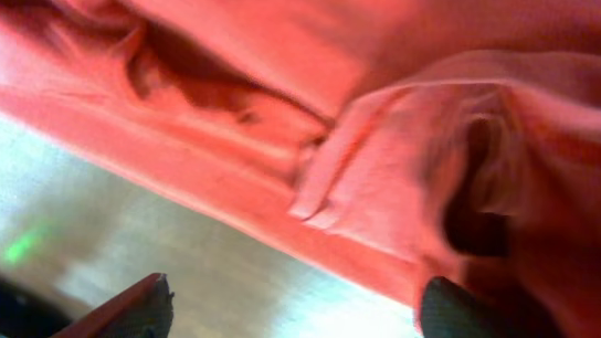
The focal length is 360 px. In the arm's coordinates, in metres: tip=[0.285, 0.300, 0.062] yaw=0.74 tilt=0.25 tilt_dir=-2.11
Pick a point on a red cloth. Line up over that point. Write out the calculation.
Red cloth: pixel (291, 92)
Where the gripper would land: (327, 192)
Offset right in the picture ≈ -0.014 m
Offset up in the picture ≈ 0.038 m
Picture right, in the arm's axes = (cos(yaw), sin(yaw)) = (cos(0.74), sin(0.74)) = (0.738, 0.674)
Picture up, in the arm's axes = (-sin(yaw), cos(yaw)) = (-0.674, 0.738)
Move = offset right × picture right + offset up × picture up = -0.014 × (0.738, 0.674) + 0.038 × (-0.674, 0.738) = (-0.036, 0.019) m
Target = tip + move = (0.285, 0.300) + (-0.036, 0.019) = (0.249, 0.319) m
Distance to move = √((-0.036)² + 0.019²) = 0.041 m
Already lined up (within 0.02 m)? 0.041 ≥ 0.02, so no
